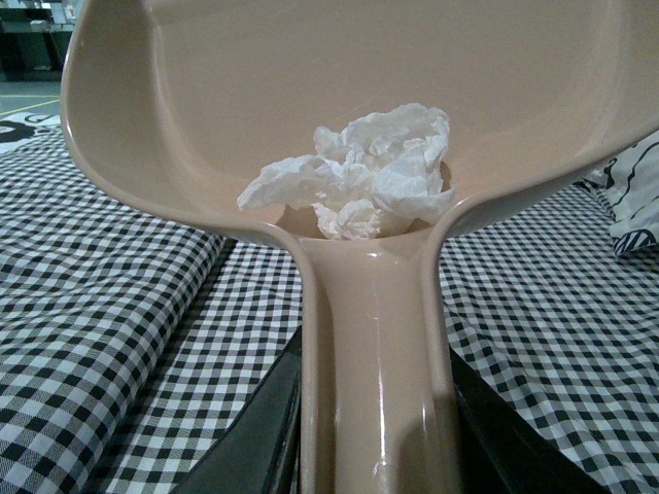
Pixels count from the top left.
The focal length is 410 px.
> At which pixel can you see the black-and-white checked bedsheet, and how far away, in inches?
(103, 309), 15.6 inches
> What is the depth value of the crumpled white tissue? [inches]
5.1
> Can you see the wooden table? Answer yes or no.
no
